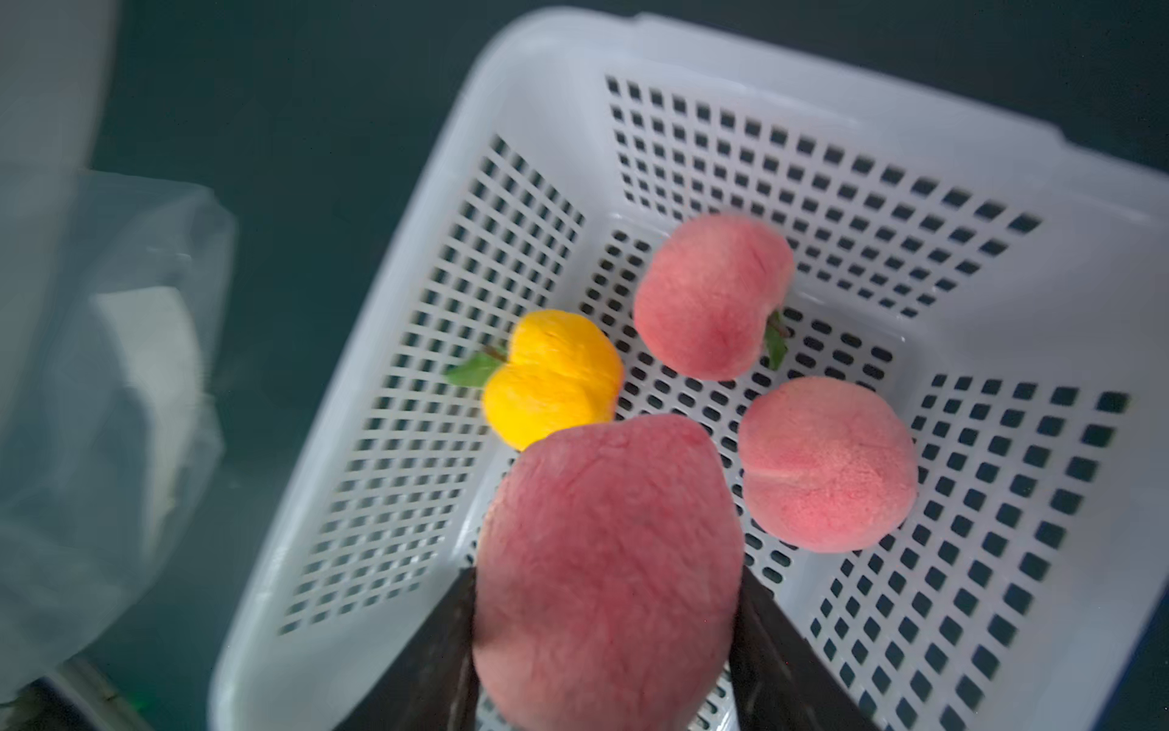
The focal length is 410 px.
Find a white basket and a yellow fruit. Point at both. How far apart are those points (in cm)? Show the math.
White basket: pixel (976, 295), depth ≈ 17.3 cm
Yellow fruit: pixel (554, 389), depth ≈ 19.0 cm
Gap across the image ≈ 18.4 cm
Depth gap = 19.0 - 17.3 = 1.7 cm
Straight-line distance = √(gap across the image² + depth gap²) = √(18.4² + 1.7²) = 18.5 cm
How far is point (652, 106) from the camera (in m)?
0.175
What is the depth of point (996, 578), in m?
0.137
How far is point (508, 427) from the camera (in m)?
0.198
